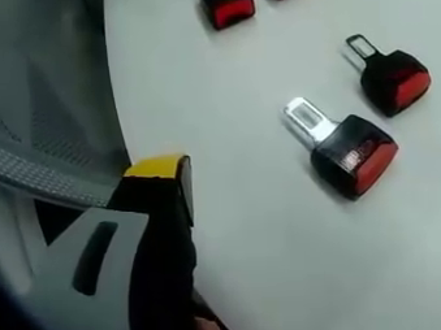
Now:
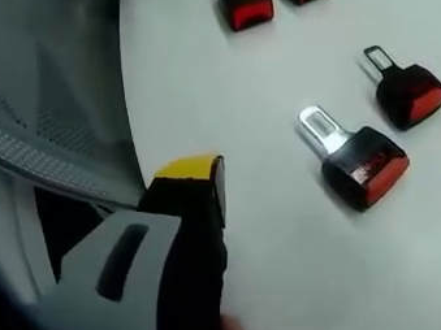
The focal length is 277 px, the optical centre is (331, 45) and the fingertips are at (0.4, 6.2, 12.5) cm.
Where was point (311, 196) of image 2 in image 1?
[300, 187]
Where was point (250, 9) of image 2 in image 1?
[231, 7]
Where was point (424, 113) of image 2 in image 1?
[410, 98]
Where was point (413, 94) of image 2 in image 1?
[397, 79]
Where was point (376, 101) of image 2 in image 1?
[361, 89]
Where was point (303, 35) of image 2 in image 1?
[285, 29]
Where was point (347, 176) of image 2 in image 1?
[336, 164]
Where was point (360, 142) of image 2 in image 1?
[348, 130]
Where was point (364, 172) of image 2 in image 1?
[353, 160]
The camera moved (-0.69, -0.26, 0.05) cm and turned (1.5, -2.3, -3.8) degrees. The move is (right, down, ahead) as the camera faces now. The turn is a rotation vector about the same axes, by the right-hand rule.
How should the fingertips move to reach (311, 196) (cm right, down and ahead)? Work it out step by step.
Match in image 1: (300, 187)
Lens distortion: large, but it mostly cancels out here
Corrected for the turn = (300, 187) rotated by (-1.5, 2.3, 3.8) degrees = (301, 194)
Disparity in x = 301 − 311 = -10 px
Pixels from centre = 301 − 331 = -30 px
Depth = (focal length × move right − pixels from centre × move ahead) ÷ disparity = (277 × (-0.69) − (-30) × 0.05) ÷ (-10) = (-191.13 − (-1.5)) ÷ (-10) = -189.63 ÷ (-10) = 19.0 cm
Right of the camera ≈ -1.6 cm
Down from the camera ≈ 11.6 cm
Offset = (right, down, depth) − fingertips = (-1.6, 11.6, 19.0) − (0.4, 6.2, 12.5) = (-2.0, 5.4, 6.5) cm
Between the fingers? no
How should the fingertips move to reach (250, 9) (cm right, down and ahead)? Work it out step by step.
Match in image 1: (231, 7)
Lens distortion: small
Corrected for the turn = (231, 7) rotated by (-1.5, 2.3, 3.8) degrees = (246, 9)
Disparity in x = 246 − 250 = -4 px, too small to triangulate
Depth by eye ≈ 29.0 cm
Right of the camera ≈ -8.8 cm
Down from the camera ≈ -3.9 cm
Offset = (right, down, depth) − fingertips = (-8.8, -3.9, 29.0) − (0.4, 6.2, 12.5) = (-9.2, -10.1, 16.5) cm
Between the fingers? no
